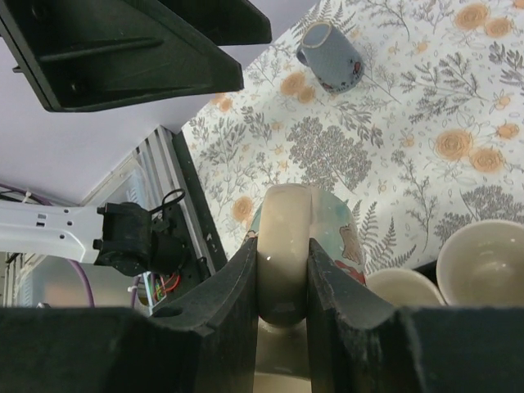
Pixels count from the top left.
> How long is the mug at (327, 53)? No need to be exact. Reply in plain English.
Lengthwise, the mug at (327, 53) comes in at around 100 mm.
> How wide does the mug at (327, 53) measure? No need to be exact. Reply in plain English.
A gripper closing on the mug at (327, 53) needs an opening of about 61 mm.
